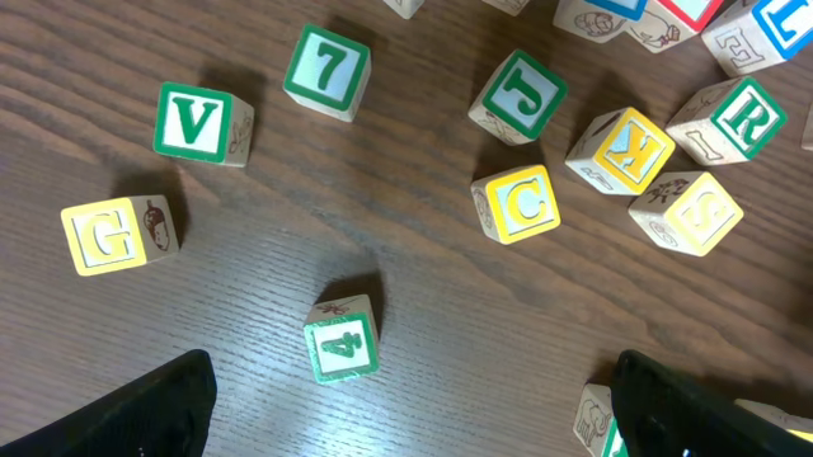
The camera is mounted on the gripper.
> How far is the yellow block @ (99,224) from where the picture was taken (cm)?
17.6
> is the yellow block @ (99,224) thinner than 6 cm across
yes
